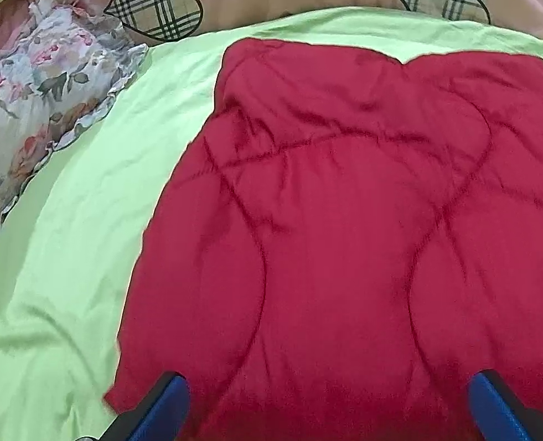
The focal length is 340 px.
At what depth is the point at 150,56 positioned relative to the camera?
603 millimetres

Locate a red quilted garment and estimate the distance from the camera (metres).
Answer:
(424, 240), 0.163 metres

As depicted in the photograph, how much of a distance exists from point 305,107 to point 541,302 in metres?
0.20

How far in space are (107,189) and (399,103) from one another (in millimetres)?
366

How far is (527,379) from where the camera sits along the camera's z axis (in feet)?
0.35

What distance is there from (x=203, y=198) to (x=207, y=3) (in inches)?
21.91

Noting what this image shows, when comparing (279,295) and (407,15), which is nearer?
(279,295)

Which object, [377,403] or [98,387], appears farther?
[98,387]

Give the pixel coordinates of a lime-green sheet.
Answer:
(36, 317)

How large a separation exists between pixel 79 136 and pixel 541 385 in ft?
2.23

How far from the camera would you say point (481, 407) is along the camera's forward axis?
0.07 metres

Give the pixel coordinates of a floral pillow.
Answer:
[19,107]

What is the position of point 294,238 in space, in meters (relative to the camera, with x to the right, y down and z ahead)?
(0.012, 0.009, 0.179)

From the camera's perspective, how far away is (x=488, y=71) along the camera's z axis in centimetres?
24.7

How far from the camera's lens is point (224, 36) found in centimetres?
57.3

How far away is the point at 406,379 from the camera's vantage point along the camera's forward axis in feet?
0.41

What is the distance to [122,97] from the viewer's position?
567 mm

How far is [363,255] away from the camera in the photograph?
0.16 meters

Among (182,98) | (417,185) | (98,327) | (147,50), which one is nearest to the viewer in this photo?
(417,185)

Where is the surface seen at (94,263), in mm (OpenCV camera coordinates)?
(-196, 40, 338)
